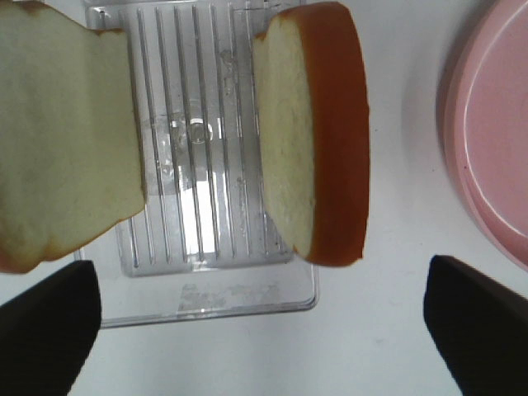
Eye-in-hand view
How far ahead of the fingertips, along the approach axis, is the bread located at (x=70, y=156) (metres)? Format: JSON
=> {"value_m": 0.070}
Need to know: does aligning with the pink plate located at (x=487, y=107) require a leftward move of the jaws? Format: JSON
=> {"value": false}
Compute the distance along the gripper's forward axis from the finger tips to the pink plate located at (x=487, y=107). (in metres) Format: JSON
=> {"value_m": 0.155}
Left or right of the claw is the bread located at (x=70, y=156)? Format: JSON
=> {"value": "left"}
